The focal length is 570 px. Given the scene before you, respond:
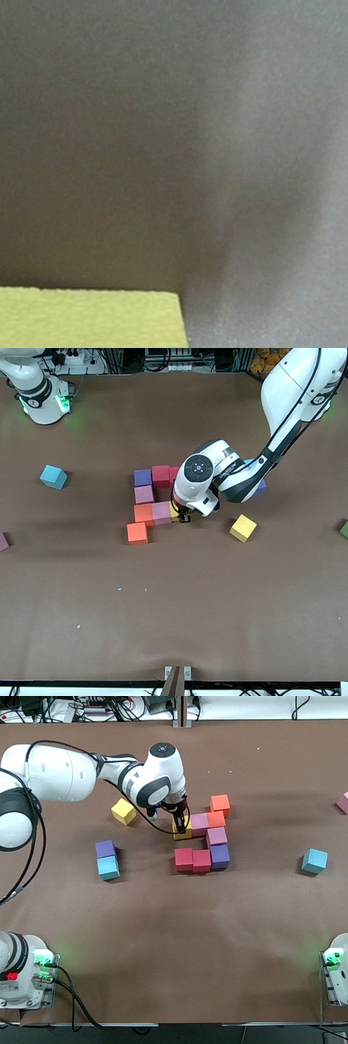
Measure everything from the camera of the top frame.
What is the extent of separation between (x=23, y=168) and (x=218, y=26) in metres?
0.070

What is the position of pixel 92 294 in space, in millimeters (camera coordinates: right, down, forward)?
(-25, 37, 170)

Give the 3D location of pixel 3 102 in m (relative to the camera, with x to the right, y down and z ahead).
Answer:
(-0.051, -0.021, 0.169)

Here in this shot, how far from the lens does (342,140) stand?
16.8cm

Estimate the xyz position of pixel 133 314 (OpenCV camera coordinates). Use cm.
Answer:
(-1.1, 4.0, 15.8)

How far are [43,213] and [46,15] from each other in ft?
0.188

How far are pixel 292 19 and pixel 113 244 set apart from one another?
0.081 metres

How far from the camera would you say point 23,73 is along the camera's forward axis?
16.7 cm

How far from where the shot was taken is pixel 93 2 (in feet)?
0.538

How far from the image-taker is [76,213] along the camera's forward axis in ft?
0.567

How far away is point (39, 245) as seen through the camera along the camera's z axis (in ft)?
0.573

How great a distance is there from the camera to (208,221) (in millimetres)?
172

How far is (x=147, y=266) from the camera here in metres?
0.175

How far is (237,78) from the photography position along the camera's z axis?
0.166 meters

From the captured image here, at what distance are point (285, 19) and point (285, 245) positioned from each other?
2.49 inches

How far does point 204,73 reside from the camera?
0.166m

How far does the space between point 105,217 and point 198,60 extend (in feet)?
0.172

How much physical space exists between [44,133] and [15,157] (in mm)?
12
